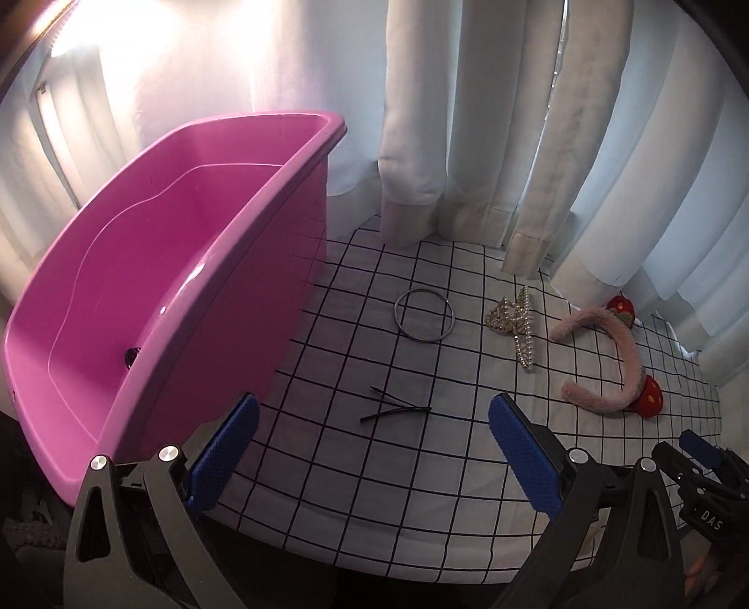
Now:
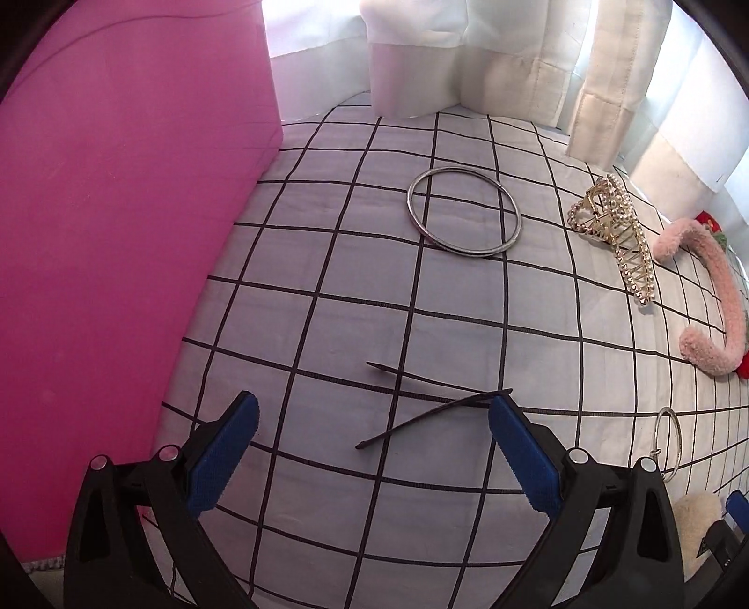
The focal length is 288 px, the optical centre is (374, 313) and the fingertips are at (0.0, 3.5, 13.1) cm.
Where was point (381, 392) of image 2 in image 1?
[374, 400]
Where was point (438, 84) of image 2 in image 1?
[423, 222]
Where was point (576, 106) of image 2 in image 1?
[510, 240]
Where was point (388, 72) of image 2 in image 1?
[392, 219]
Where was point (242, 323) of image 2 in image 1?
[309, 365]
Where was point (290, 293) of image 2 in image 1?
[334, 353]
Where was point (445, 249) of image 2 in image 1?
[410, 338]
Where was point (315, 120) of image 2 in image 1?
[344, 241]
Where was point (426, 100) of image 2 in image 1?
[414, 235]
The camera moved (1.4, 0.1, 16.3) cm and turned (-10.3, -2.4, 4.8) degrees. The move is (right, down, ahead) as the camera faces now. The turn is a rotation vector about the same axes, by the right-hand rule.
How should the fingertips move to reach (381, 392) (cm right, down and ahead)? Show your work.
In image 1: (374, 400)
Lens distortion: too large to triangulate
Estimated depth ≈ 12.2 cm
Right of the camera = (x - centre x) × depth / focal length = (381 - 374) × 12.2 / 288 = 0.3 cm
Down from the camera = (y - centre y) × depth / focal length = (392 - 313) × 12.2 / 288 = 3.3 cm
Offset = (right, down, depth) - fingertips = (0.3, 3.3, 12.2) - (0.0, 3.5, 13.1) = (0.3, -0.2, -0.9) cm
Between the fingers? yes
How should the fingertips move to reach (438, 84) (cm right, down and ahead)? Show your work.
In image 1: (423, 222)
Lens distortion: too large to triangulate
Estimated depth ≈ 18.0 cm
Right of the camera ≈ 5.4 cm
Down from the camera ≈ -19.1 cm
Offset = (right, down, depth) - fingertips = (5.4, -19.1, 18.0) - (0.0, 3.5, 13.1) = (5.4, -22.6, 4.9) cm
Between the fingers? no
